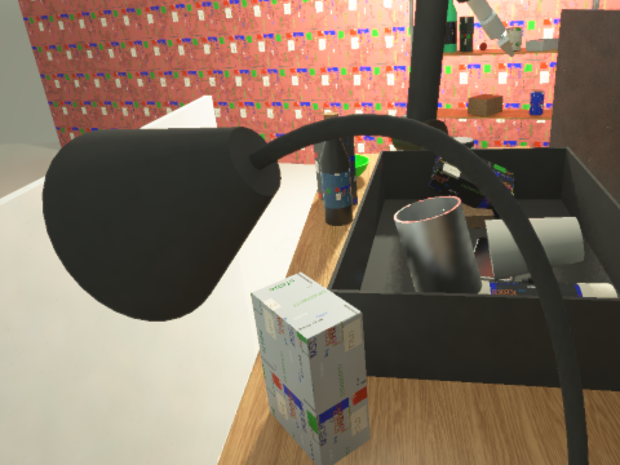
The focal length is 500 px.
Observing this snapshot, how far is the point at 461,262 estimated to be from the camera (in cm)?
58.2

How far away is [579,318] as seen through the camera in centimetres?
51.8

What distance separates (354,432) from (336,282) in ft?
0.574

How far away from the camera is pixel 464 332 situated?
559 millimetres

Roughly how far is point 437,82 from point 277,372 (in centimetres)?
86.8

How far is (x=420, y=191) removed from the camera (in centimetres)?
111.7

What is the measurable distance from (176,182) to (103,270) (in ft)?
0.192

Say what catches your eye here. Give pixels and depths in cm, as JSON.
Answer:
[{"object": "bottle", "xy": [336, 181], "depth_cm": 99.9}, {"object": "mug", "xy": [438, 246], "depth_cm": 57.2}, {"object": "cup", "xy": [552, 235], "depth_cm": 60.4}, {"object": "box", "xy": [314, 367], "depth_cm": 45.1}]

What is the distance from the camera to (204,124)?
1.468 meters

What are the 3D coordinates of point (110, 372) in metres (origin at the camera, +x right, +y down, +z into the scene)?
(-0.369, 0.260, 0.974)

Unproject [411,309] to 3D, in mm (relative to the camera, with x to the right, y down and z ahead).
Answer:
(117, 88, 563)

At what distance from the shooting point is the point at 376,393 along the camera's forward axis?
590mm

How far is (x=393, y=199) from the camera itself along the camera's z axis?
3.744ft

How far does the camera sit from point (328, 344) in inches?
17.83
